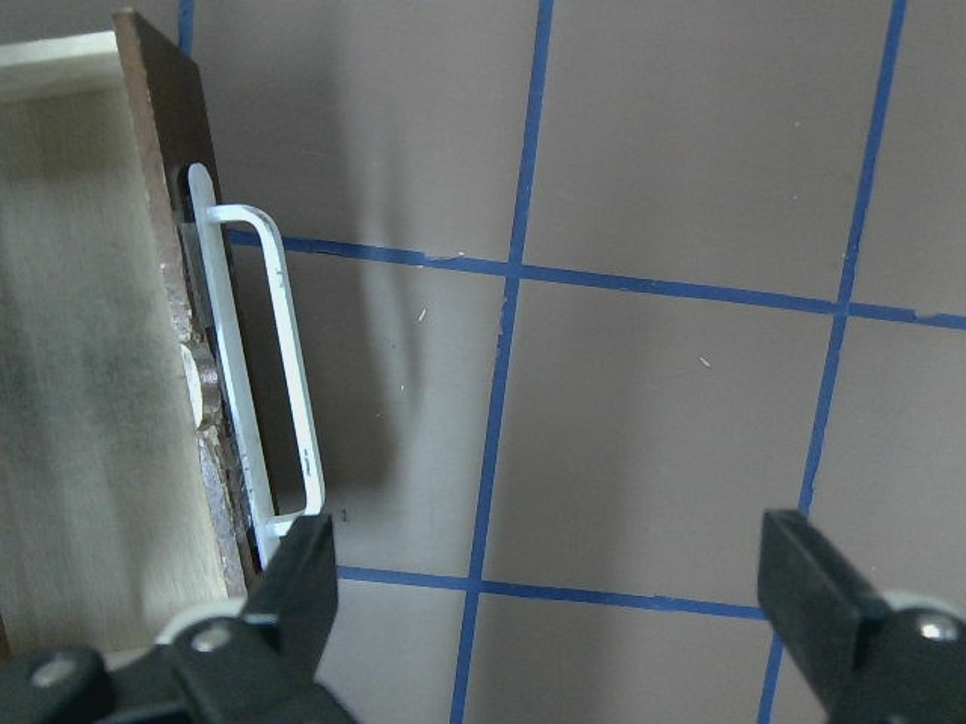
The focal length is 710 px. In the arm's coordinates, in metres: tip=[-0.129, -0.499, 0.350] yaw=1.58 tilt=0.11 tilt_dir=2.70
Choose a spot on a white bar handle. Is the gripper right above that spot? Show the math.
White bar handle: at (249, 451)
Going straight down, the gripper lands at: (500, 359)
Gap right in the picture ~ -0.127 m
Gap up in the picture ~ -0.026 m
Picture right, in the arm's axes = (cos(yaw), sin(yaw)) = (cos(1.58), sin(1.58)) = (-0.009, 1.000)
Picture up, in the arm's axes = (-sin(yaw), cos(yaw)) = (-1.000, -0.009)
Move = gap right * picture right + gap up * picture up = -0.127 * (-0.009, 1.000) + (-0.026) * (-1.000, -0.009) = (0.027, -0.127) m
Target = tip + move = (-0.129, -0.499) + (0.027, -0.127) = (-0.102, -0.626) m
Distance to move = sqrt(0.027**2 + (-0.127)**2) = 0.130 m
Lined up (within 0.02 m)? 0.130 >= 0.02, so no
